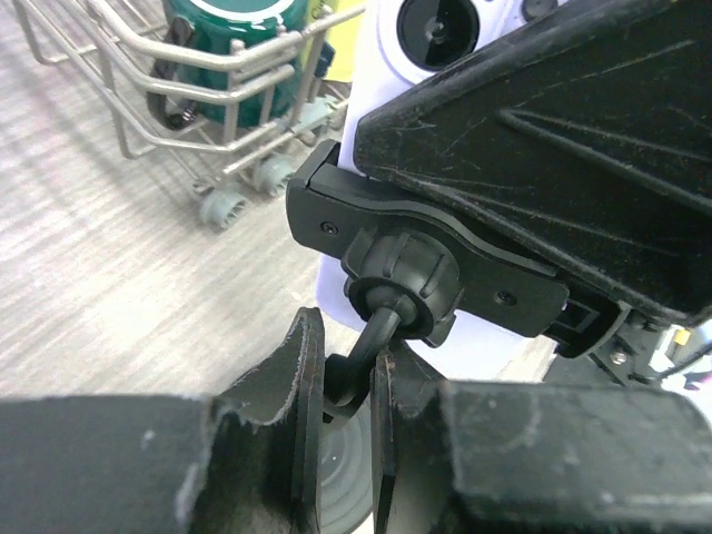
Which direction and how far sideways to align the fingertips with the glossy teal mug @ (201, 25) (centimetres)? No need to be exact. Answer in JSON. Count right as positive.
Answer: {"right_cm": -8}
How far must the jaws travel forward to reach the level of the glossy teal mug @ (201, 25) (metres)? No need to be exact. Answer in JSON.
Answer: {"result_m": 0.17}
